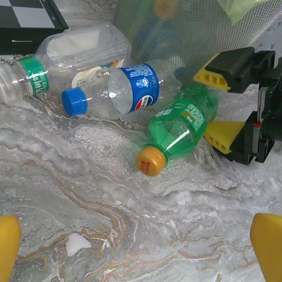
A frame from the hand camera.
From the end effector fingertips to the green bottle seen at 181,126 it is eighteen centimetres.
